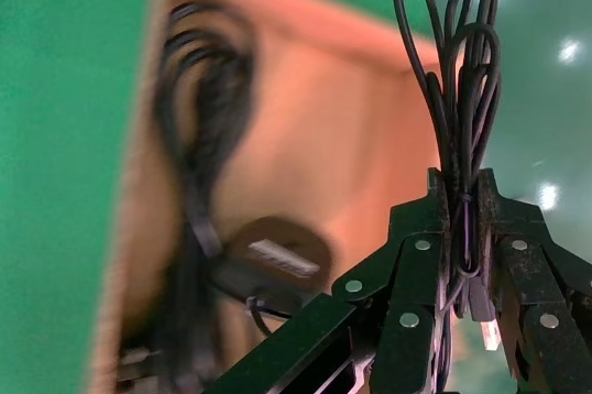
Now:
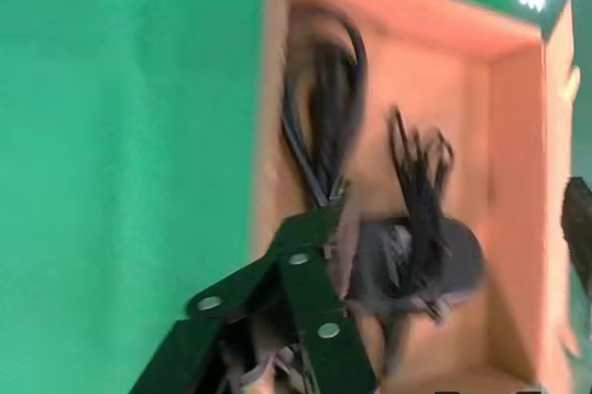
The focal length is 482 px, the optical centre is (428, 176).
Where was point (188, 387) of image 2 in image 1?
on the gripper
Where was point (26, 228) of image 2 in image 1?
out of view
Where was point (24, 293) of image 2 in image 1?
out of view
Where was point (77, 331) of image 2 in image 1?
out of view
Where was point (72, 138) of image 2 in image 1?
out of view
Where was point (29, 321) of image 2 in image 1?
out of view
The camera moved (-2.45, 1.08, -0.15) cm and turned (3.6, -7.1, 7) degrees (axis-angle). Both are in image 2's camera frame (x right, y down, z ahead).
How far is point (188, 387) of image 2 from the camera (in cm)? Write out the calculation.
Match in image 1: it moves with the camera, so can't triangulate
Depth by eye ≈ 7.8 cm
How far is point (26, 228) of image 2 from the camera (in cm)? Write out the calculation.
Match in image 1: out of view, so can't triangulate
Depth by eye ≈ 21.5 cm
